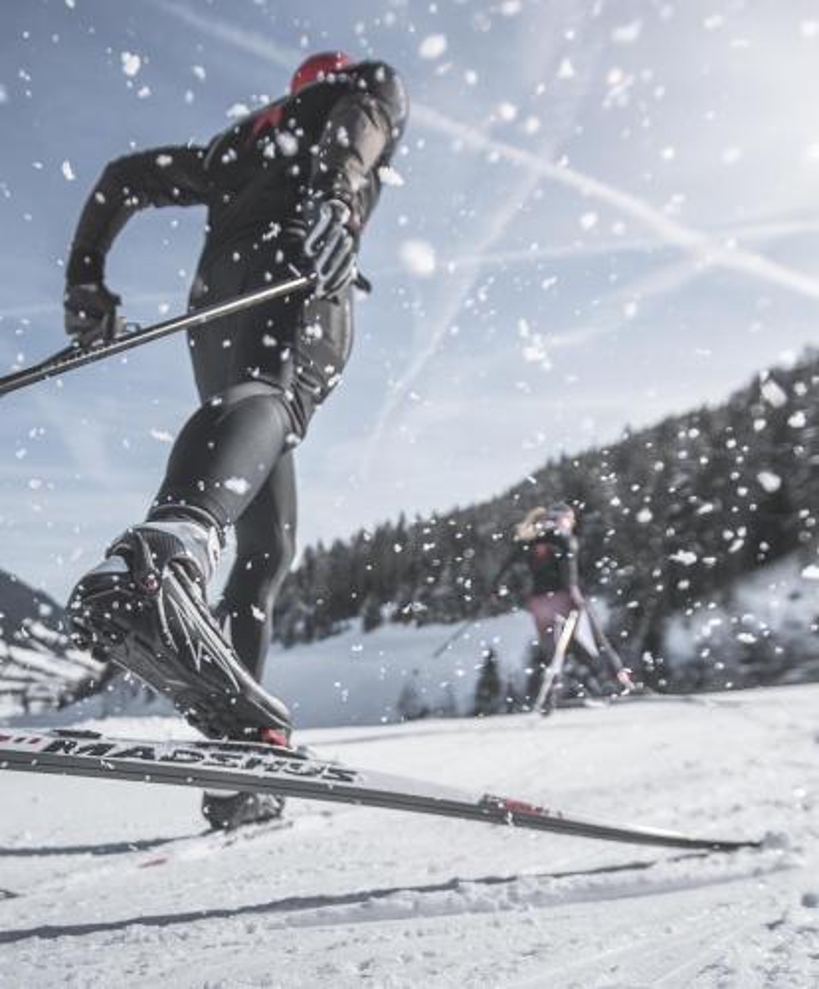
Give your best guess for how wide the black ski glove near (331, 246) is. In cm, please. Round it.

10 cm

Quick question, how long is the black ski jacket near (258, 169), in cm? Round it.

80 cm

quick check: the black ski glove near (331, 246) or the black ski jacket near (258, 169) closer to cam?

the black ski glove

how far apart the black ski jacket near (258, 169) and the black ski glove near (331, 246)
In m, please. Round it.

0.46 m

